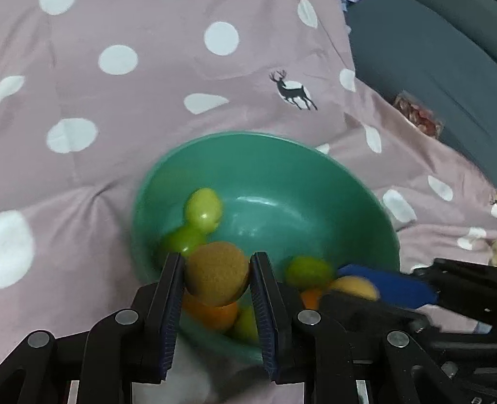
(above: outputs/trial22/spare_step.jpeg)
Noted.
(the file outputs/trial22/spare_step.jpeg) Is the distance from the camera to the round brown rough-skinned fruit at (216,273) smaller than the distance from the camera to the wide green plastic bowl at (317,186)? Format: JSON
{"value": true}
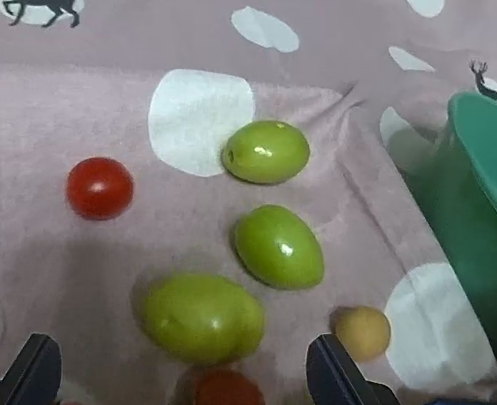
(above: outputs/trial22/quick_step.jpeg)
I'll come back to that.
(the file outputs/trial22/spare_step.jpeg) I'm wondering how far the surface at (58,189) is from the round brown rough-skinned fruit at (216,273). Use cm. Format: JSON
{"value_cm": 24.3}
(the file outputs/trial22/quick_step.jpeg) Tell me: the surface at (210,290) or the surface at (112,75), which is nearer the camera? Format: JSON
{"value": "surface at (210,290)"}
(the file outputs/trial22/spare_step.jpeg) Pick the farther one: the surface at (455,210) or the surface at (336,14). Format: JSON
{"value": "surface at (336,14)"}
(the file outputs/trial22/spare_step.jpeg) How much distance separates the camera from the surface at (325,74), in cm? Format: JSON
{"value_cm": 56.6}
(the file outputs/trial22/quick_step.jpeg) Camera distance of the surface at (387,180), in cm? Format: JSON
{"value_cm": 25.9}
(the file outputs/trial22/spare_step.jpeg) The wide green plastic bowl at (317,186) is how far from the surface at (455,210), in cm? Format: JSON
{"value_cm": 37.5}
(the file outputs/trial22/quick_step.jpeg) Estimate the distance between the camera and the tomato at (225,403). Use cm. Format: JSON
{"value_cm": 14.4}
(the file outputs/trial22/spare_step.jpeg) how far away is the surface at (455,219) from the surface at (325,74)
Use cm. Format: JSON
{"value_cm": 38.6}
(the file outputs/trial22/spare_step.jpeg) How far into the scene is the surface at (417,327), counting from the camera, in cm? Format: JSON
{"value_cm": 10.1}
